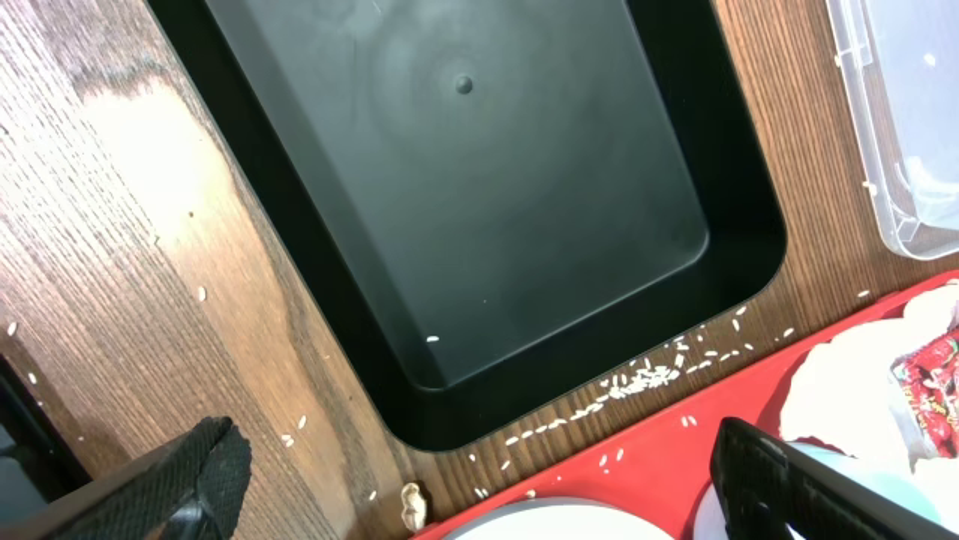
[request] How should I move — left/right, up/down — so the gripper aims at the black tray seen at (498, 152) (cm)?
[reply] Just 0.9 centimetres right and 2.3 centimetres up.
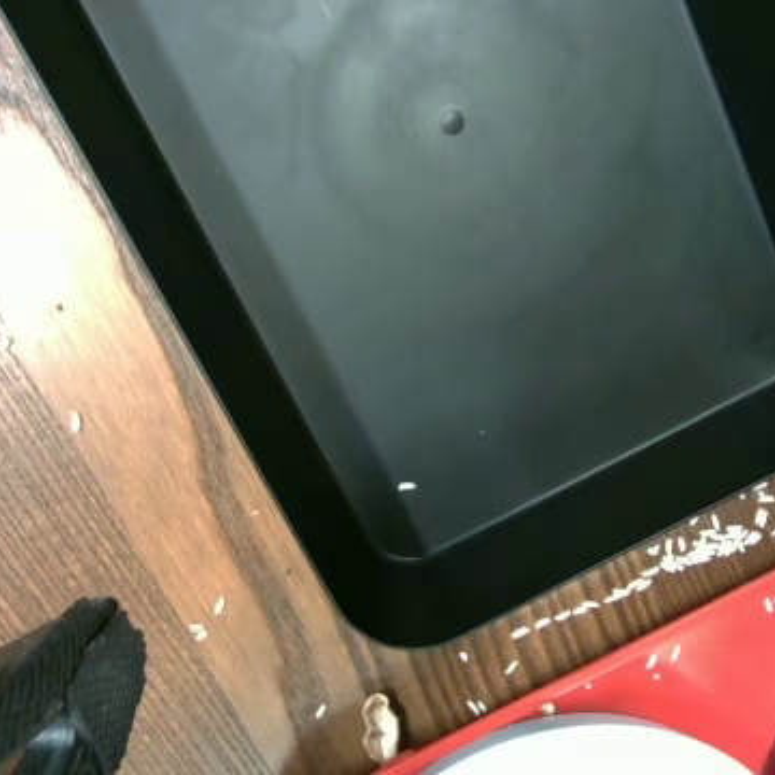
[request] How should I move — left/right, up/down — so the gripper aims at the shallow black rectangular tray seen at (500, 218) (cm)?
[reply] Just 0.9 centimetres right and 2.3 centimetres up.
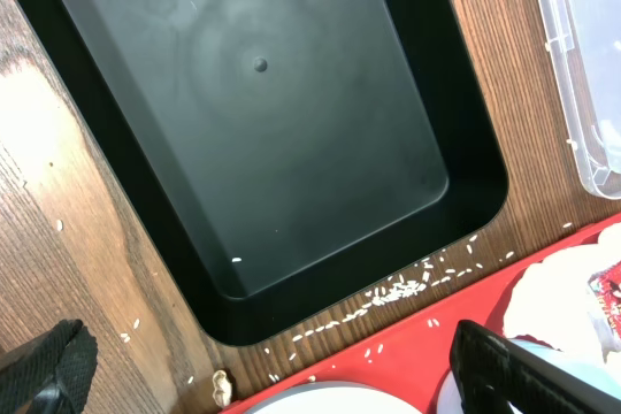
[request] How should I move — left/right, up/down — so the gripper aims at the black tray seen at (289, 121) (cm)?
[reply] Just 1.0 centimetres right and 2.1 centimetres up.
